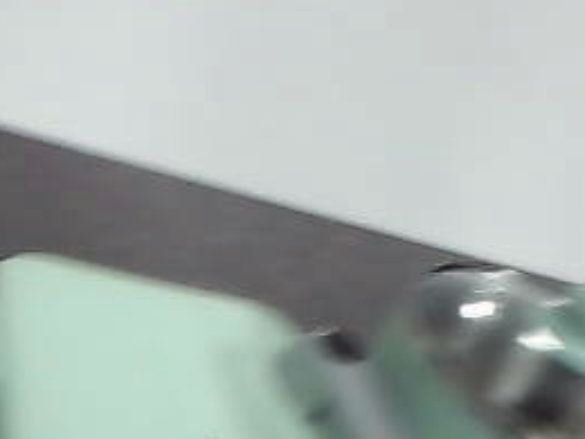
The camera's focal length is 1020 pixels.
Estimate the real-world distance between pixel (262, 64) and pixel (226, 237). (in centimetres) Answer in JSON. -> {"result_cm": 14.5}
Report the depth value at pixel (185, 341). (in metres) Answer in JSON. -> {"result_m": 0.471}
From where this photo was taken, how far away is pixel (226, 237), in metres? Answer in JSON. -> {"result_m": 0.794}
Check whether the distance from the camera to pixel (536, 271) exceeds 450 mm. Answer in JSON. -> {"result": true}
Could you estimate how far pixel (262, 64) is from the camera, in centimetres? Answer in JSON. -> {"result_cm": 82.5}
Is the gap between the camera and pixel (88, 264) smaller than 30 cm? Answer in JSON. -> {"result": false}
